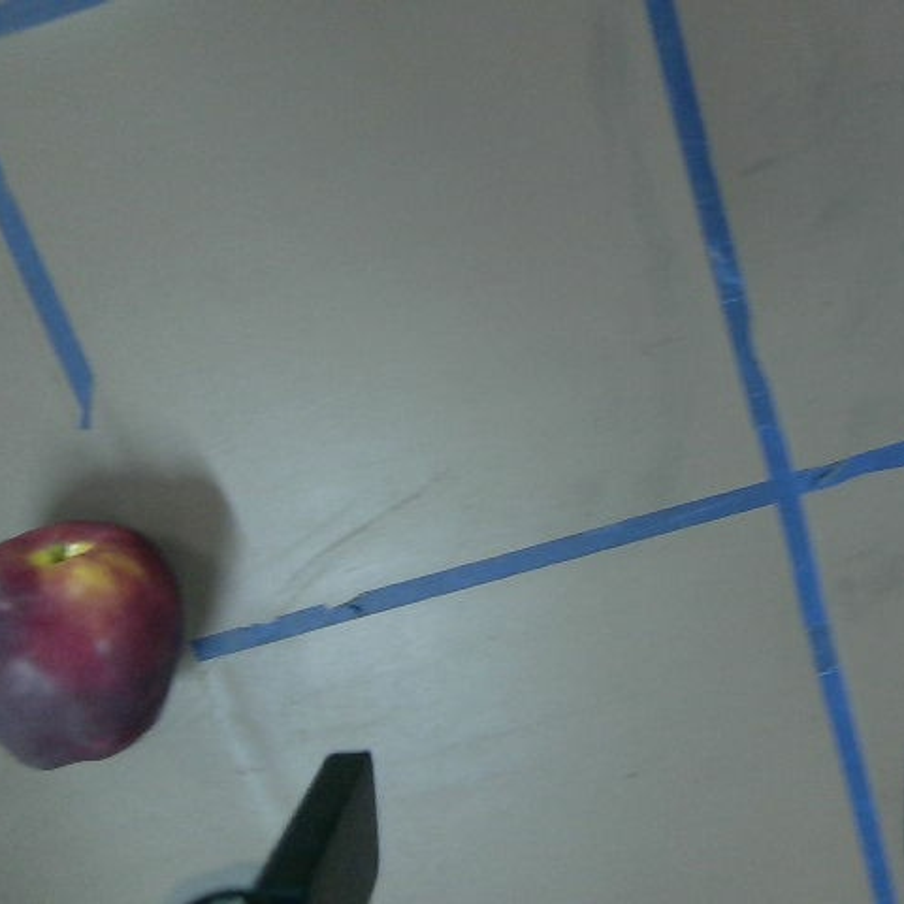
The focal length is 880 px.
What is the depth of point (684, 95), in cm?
29.6
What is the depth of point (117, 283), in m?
0.312
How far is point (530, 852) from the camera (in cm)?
38.6
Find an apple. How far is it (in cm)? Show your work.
Pixel: (70, 603)
Edges: (73, 522), (73, 761)
Apparent size = 761 - 522 = 239 px
Real size ~ 8.6 cm
Depth = focal length * real size / apparent size = 880 * 8.6 / 239 = 31.7 cm
